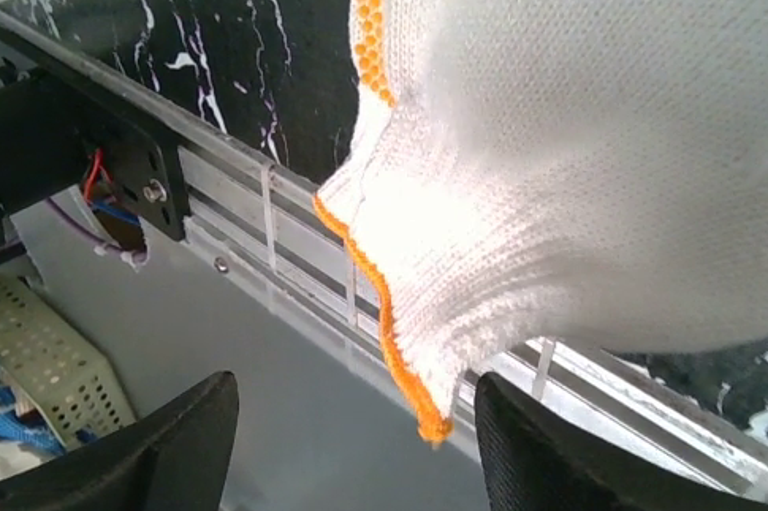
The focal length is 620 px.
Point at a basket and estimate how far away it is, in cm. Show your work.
Position in the image: (54, 367)
Edges: (8, 382), (69, 325)
Apparent size = sqrt((69 - 8)**2 + (382 - 325)**2) = 83 px
Physical size ~ 8.6 cm
Depth = focal length * physical size / apparent size = 620 * 8.6 / 83 = 64.2 cm
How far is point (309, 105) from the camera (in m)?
0.221
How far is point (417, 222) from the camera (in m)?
0.178
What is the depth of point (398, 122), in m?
0.174
